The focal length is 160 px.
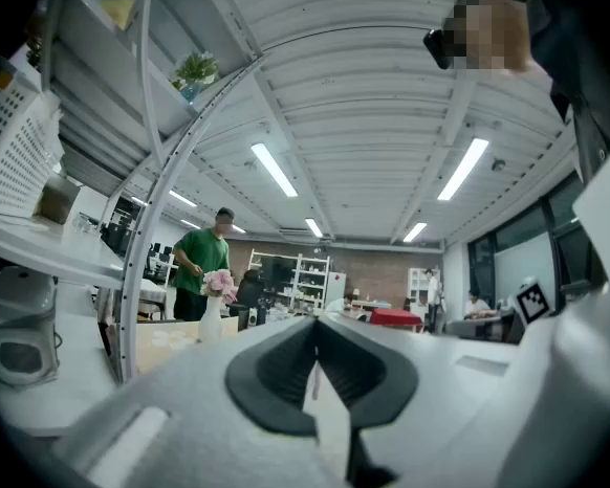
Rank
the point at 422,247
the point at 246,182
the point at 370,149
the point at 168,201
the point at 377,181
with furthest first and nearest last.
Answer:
the point at 422,247 > the point at 168,201 > the point at 246,182 > the point at 377,181 > the point at 370,149

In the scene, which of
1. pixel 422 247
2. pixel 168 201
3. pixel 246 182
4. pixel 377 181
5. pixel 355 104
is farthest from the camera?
pixel 422 247

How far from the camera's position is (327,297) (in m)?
4.625

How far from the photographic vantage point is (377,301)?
15.084 feet

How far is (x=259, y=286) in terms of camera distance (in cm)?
192.3

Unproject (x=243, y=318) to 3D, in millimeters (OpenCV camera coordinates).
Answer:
(-260, 318, 615)

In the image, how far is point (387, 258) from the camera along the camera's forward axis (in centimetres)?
486.8

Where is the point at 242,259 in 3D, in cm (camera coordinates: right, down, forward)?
(-225.9, 55.7, 552.9)

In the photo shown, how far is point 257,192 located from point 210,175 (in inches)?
43.88

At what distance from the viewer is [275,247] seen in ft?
18.508

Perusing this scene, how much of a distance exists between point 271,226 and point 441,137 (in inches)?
186.84

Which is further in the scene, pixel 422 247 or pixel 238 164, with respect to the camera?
pixel 422 247

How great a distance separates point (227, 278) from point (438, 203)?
12.425 ft

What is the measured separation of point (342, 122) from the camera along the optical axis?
1560 mm

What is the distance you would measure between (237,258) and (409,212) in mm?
5494

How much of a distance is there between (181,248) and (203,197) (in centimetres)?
368.3

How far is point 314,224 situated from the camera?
393.4 centimetres

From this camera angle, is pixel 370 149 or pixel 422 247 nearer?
pixel 370 149

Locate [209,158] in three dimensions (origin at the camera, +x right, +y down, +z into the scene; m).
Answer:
(-1.810, -1.585, 2.495)

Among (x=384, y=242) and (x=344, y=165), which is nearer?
(x=344, y=165)

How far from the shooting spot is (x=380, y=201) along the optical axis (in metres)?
3.058

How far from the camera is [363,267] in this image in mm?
4997

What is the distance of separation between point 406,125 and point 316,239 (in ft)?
14.127
